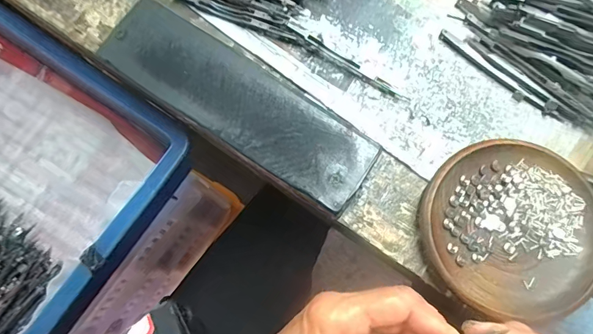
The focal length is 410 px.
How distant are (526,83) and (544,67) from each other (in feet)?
0.050

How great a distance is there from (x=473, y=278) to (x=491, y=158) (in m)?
0.082

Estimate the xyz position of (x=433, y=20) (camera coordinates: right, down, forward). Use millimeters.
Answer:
(107, -114, 314)

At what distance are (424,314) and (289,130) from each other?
5.82 inches

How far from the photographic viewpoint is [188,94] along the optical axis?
290mm

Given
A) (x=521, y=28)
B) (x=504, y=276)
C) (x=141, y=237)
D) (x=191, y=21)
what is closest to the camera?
(x=504, y=276)

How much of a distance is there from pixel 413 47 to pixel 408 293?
195mm

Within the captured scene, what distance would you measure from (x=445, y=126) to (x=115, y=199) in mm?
262

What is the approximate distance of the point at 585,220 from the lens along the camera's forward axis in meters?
0.256

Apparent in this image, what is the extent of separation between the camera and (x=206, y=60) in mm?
299

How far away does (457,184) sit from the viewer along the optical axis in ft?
0.878

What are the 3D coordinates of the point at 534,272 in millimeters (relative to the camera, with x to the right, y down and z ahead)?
(153, 68, 254)

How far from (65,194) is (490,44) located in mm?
395

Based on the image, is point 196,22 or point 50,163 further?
point 50,163

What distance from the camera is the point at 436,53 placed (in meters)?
0.306

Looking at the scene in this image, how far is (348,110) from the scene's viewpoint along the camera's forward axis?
0.295 meters

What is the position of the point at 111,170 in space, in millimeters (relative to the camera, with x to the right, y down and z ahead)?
(-181, 3, 405)

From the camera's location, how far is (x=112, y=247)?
319 millimetres

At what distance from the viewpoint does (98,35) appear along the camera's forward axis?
317 mm

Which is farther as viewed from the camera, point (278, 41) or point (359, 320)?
point (278, 41)

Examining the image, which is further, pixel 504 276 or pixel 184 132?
pixel 184 132

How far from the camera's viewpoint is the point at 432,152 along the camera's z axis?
286mm

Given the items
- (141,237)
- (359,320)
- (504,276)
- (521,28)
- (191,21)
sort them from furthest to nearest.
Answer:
(141,237)
(191,21)
(521,28)
(504,276)
(359,320)
